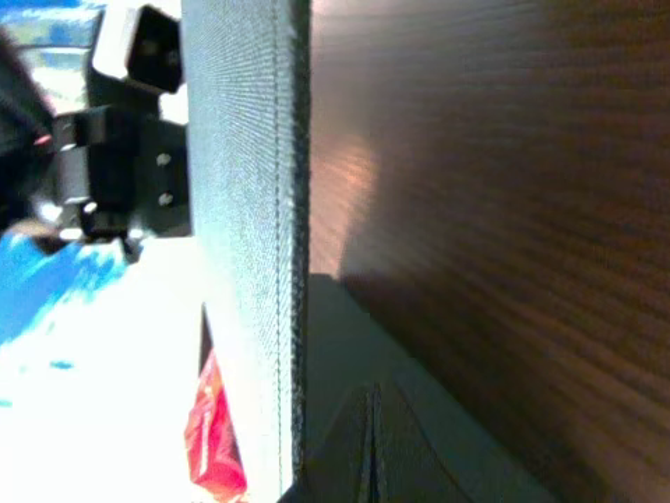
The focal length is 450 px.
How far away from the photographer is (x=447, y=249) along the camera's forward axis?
0.606 feet

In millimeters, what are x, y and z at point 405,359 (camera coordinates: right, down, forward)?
(33, 49, 206)

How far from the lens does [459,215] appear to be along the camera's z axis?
178 millimetres

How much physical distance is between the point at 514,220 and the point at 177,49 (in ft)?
0.72

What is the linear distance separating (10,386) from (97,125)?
124.2 cm

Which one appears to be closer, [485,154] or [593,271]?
[593,271]

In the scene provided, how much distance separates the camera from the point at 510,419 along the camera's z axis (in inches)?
5.93

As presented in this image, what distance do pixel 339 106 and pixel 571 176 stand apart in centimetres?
18.4

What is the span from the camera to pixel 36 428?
46.93 inches

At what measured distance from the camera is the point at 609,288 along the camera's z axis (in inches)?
4.67

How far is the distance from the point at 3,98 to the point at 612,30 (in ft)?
1.00

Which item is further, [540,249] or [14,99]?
[14,99]

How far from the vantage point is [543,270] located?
13.9 cm

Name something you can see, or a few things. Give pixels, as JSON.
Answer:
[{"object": "lid", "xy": [253, 210]}]

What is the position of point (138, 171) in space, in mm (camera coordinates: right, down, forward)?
(-104, -43, 248)

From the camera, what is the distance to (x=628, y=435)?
0.370 feet

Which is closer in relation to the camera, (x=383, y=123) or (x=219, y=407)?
(x=219, y=407)

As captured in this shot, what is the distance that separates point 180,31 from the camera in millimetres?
257
